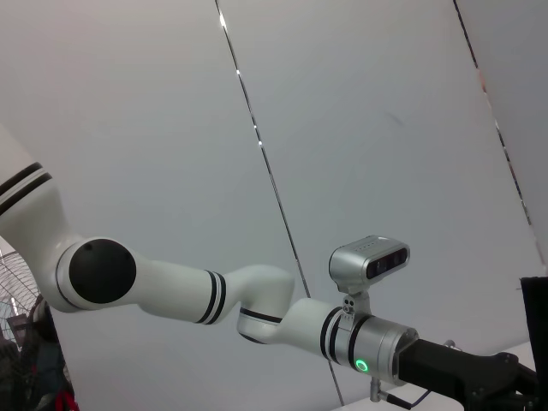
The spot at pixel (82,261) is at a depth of 489 millimetres.
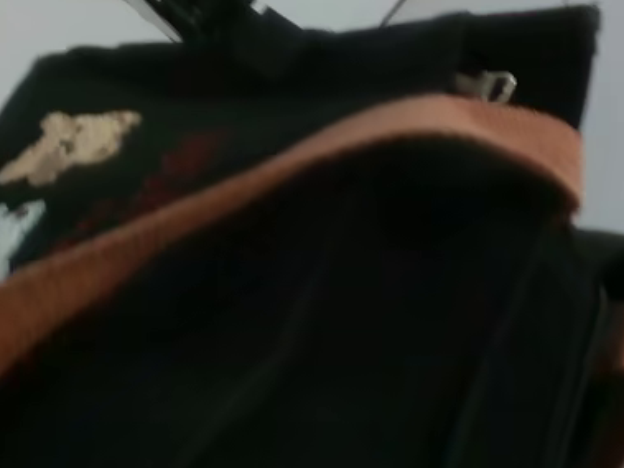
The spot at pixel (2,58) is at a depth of 794 millimetres.
